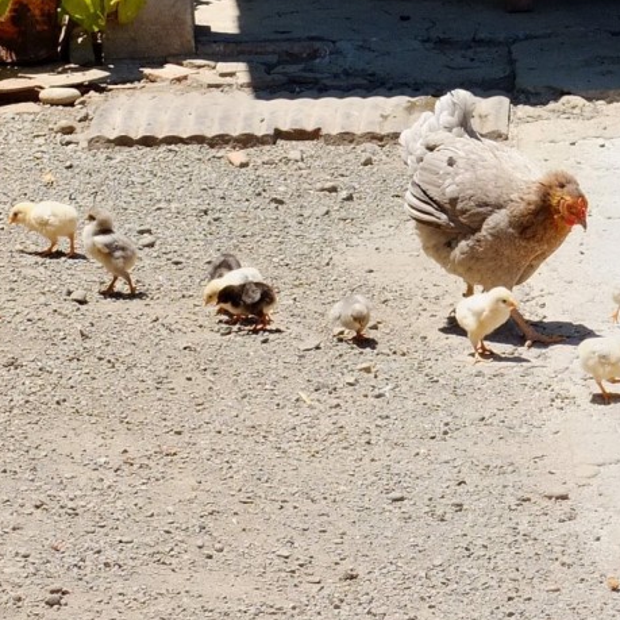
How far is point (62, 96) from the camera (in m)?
8.680
